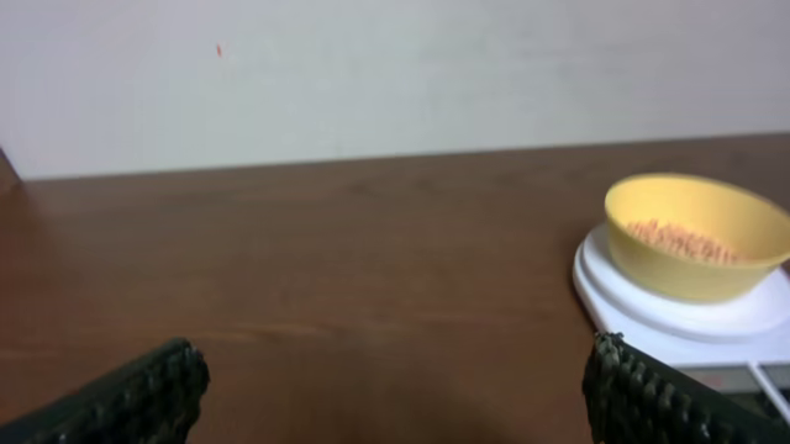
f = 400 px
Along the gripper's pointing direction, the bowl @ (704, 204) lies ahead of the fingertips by 0.23 m.
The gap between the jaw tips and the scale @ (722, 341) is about 0.28 m.
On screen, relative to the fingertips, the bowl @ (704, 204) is higher.
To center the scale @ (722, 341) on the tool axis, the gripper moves 0.22 m right and 0.12 m down.
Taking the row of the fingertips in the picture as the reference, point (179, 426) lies below it.
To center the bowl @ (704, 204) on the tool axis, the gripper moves 0.25 m right and 0.06 m down.
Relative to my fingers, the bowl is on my right.
